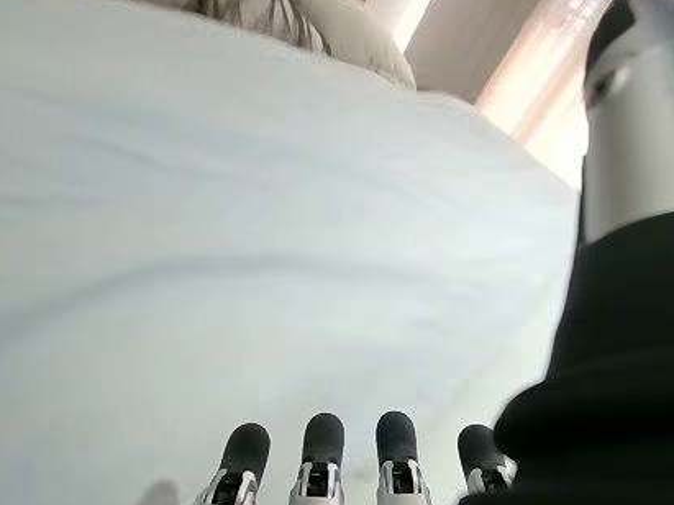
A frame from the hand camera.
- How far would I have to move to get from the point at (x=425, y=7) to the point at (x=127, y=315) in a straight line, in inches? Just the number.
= 95.6
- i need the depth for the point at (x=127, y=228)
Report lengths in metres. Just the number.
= 0.348
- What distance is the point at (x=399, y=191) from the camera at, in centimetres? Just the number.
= 56.6
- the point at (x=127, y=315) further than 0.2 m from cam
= Yes
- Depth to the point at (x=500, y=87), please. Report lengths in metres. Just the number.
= 2.681
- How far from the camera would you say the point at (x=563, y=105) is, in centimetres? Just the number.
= 257.2
